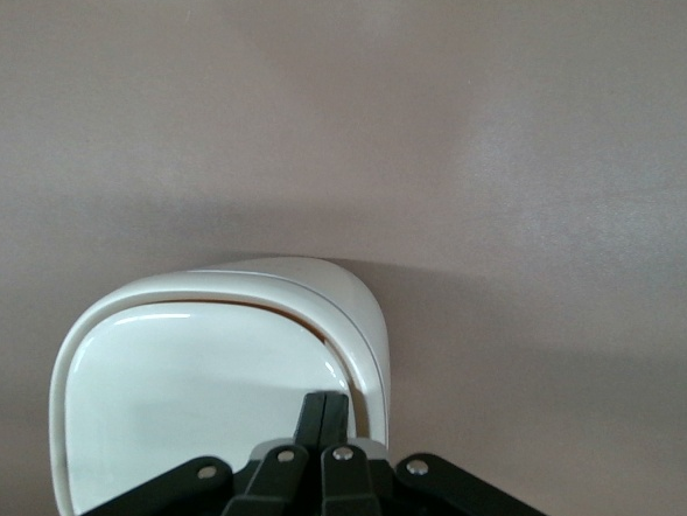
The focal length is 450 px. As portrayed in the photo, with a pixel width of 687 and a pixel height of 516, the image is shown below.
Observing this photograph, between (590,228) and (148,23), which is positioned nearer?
(590,228)

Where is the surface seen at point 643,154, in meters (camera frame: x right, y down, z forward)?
(0.183, -0.063, 0.266)

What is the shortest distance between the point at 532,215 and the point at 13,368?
1.270ft

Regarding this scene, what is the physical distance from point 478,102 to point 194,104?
18.7 centimetres

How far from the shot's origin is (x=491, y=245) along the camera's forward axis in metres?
0.284

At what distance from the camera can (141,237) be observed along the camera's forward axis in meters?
0.318

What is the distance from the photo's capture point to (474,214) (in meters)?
0.284

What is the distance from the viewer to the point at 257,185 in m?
0.303

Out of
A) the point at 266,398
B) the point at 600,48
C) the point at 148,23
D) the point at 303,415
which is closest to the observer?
the point at 303,415

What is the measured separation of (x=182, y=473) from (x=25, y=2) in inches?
14.18

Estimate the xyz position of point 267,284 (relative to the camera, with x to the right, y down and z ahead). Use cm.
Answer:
(-2.8, 1.0, 16.9)

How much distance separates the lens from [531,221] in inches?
10.98

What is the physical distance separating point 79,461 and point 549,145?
0.290 metres

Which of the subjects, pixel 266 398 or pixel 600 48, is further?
pixel 600 48

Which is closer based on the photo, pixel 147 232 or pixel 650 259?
pixel 650 259

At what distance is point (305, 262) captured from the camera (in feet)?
0.876

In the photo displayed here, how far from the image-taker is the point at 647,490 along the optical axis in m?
0.283

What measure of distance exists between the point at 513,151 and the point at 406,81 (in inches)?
3.18

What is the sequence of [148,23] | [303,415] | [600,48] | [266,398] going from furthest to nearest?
[148,23]
[600,48]
[266,398]
[303,415]

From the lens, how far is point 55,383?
175 millimetres

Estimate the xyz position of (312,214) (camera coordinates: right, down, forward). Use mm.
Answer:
(-21, -29, 299)

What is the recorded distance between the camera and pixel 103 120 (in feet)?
1.031

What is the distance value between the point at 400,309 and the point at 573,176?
5.39 inches
